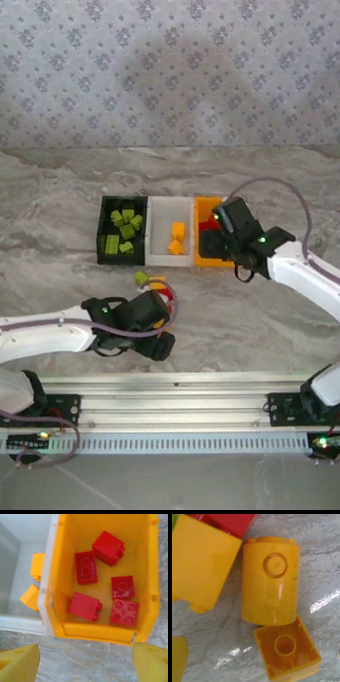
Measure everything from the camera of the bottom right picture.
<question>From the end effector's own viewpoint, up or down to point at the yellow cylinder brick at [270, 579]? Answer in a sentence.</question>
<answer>From the wrist cam's viewpoint, getting the tool on the yellow cylinder brick at [270, 579] means going up.</answer>
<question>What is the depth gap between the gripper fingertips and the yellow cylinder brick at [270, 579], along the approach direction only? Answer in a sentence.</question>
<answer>Along the tool axis, the yellow cylinder brick at [270, 579] sits beyond the tool tip by 1.5 centimetres.</answer>
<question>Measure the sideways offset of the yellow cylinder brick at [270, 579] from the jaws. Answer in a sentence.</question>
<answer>The lateral offset of the yellow cylinder brick at [270, 579] from the gripper fingertips is 0.3 centimetres right.</answer>
